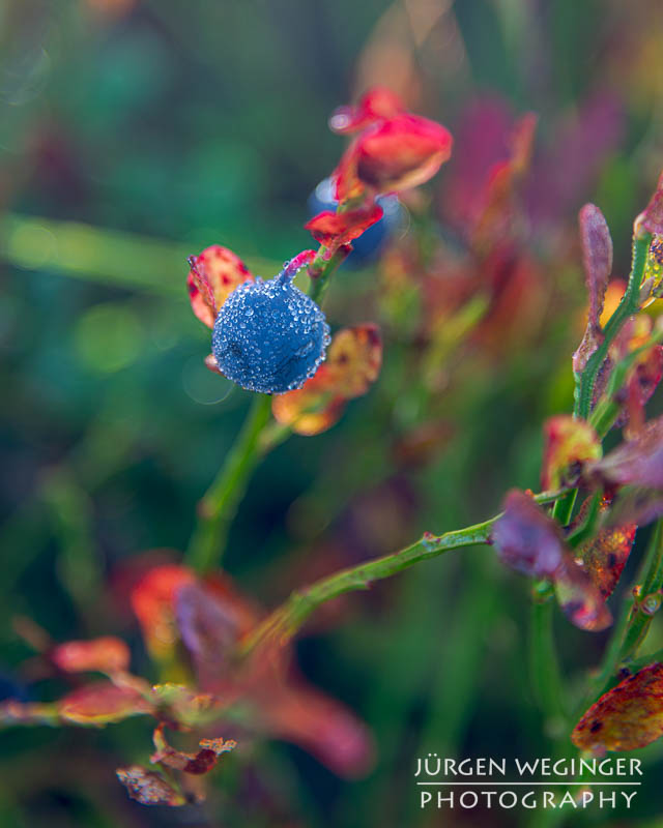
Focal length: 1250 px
Using depth, how far is the blueberry at (x=269, y=335) from the green stem at (x=369, y=575)? Tell me briefly.

About 2 centimeters apart.

